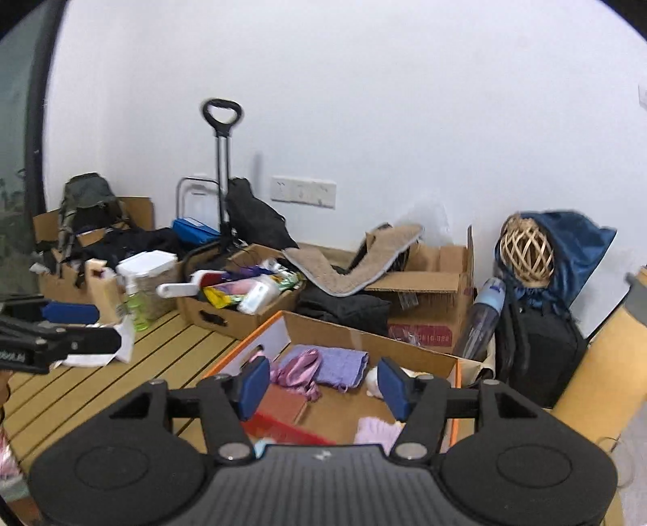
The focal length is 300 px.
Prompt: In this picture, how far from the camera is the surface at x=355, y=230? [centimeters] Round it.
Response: 103 centimeters from the camera.

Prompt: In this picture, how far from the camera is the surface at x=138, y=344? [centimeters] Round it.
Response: 52 centimeters from the camera.

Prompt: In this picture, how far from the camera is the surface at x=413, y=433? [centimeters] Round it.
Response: 6 centimeters from the camera.

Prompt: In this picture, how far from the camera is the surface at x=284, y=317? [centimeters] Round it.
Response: 54 centimeters from the camera.

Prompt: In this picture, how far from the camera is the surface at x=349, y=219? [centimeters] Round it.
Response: 102 centimeters from the camera.

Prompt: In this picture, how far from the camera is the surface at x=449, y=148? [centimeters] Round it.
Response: 80 centimeters from the camera.

